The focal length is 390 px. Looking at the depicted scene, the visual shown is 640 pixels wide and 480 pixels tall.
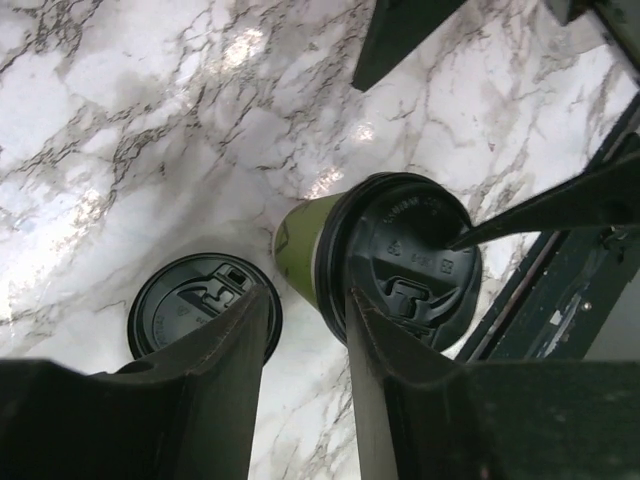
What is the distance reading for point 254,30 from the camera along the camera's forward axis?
25.2 cm

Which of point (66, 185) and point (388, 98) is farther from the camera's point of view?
point (388, 98)

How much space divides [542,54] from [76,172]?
0.400 metres

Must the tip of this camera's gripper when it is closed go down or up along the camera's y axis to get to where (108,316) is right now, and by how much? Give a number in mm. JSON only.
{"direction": "down", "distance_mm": 24}

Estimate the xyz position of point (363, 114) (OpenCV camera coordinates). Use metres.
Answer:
(0.030, -0.097, 0.292)

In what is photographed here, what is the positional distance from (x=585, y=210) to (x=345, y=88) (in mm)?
209

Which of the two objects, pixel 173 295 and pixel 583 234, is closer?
pixel 173 295

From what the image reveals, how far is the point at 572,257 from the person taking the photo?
0.415m

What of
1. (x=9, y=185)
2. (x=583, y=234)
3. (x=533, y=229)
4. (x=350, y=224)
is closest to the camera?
(x=533, y=229)

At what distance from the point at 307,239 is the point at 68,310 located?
147 mm

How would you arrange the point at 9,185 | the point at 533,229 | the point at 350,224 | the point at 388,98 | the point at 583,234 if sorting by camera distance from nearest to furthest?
1. the point at 533,229
2. the point at 350,224
3. the point at 9,185
4. the point at 388,98
5. the point at 583,234

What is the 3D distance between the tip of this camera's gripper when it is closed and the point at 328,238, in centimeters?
2.8

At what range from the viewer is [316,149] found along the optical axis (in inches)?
10.99

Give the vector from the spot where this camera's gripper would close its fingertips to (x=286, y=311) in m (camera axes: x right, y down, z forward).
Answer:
(-0.020, 0.029, 0.133)

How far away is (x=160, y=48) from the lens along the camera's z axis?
0.230 meters

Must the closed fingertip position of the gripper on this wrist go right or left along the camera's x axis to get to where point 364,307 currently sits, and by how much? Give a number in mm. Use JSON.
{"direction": "right", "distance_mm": 19}

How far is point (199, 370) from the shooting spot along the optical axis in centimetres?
7.2

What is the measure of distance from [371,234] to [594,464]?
0.455 feet

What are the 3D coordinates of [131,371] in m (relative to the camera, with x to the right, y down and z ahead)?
(-0.035, 0.023, 0.071)

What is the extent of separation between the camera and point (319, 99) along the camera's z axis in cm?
27.6

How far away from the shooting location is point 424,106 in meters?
0.314

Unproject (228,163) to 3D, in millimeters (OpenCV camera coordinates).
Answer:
(-61, -53, 255)

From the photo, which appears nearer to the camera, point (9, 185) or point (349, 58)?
point (9, 185)

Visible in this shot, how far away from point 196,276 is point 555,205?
0.199m

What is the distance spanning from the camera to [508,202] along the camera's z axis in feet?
1.201

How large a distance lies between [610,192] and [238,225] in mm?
207

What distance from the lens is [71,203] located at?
220mm
